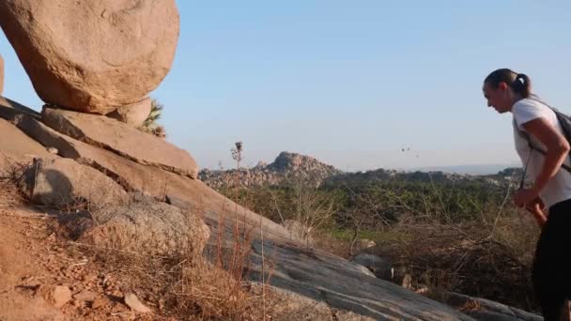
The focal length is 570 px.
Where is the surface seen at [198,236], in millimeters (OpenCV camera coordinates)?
(-563, 490, 3721)

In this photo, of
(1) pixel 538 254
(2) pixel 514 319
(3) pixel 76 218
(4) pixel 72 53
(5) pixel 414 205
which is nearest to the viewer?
(1) pixel 538 254

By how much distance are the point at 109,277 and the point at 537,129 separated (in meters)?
2.45

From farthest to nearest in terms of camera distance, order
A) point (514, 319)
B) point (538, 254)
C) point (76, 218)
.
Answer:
1. point (514, 319)
2. point (76, 218)
3. point (538, 254)

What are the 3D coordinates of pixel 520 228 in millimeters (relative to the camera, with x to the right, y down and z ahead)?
(3047, 882, 7441)

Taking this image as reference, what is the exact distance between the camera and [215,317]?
3049 millimetres

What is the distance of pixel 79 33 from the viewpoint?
717 centimetres

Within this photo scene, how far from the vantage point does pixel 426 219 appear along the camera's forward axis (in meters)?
7.75

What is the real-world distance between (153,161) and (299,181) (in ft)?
8.72

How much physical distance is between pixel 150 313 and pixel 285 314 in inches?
29.4

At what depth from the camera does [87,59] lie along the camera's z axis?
23.6 feet

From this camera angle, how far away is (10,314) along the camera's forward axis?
2.75m

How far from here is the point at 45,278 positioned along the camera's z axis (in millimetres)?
3133

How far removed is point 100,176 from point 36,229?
1.36 m

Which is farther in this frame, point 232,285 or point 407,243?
point 407,243

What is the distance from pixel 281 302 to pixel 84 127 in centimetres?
511

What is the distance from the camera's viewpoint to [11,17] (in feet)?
22.3

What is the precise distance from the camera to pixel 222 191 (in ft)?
22.9

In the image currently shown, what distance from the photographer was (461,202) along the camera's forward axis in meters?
8.78

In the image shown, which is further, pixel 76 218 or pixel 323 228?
pixel 323 228

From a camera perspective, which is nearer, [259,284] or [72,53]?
[259,284]

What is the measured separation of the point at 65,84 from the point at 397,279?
4751 mm

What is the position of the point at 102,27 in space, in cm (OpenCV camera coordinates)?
(-235, -171, 738)
